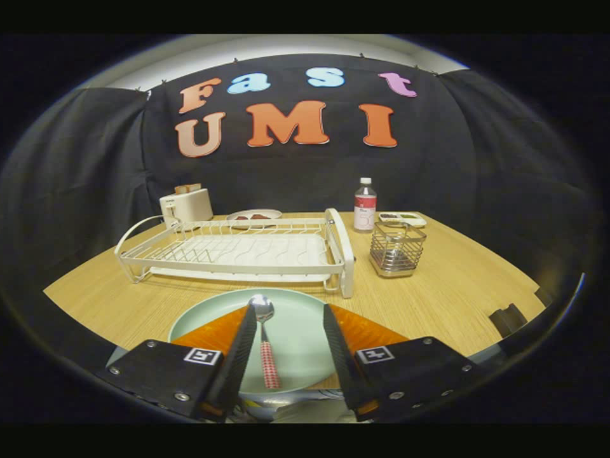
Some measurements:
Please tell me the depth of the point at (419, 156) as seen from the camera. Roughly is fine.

The point at (419, 156) sits about 76 cm away.

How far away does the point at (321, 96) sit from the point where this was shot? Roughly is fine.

The camera is 71 cm from the point at (321, 96).

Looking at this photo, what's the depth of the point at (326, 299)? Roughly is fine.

The depth is 29 cm.

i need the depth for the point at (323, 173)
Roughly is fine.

Its depth is about 82 cm.

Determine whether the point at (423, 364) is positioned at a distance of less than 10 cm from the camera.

yep

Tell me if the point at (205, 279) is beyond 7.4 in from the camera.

yep

